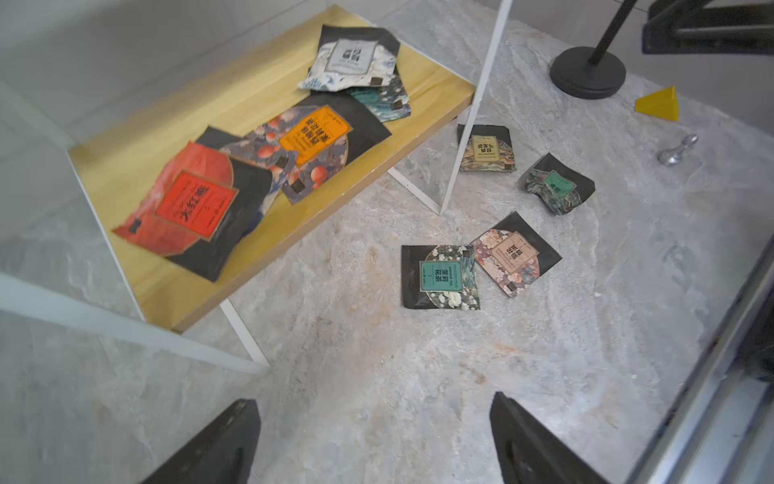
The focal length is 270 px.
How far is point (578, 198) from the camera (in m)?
0.355
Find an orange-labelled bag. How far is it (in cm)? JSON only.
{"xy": [313, 133], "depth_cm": 19.9}
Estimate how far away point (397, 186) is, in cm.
38.1
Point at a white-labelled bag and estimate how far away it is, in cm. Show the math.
Location: (351, 57)
Edges: (316, 58), (396, 61)
Size in the image = sqrt((396 - 316)**2 + (61 - 58)**2) = 80 px
Physical size ~ 6.7 cm
Depth = focal length * physical size / size in the image = 270 * 6.7 / 80 = 22.6 cm
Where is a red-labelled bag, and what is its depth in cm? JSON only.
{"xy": [195, 205], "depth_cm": 17.5}
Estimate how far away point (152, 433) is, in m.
0.272
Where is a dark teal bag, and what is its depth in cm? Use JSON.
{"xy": [385, 98], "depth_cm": 21.2}
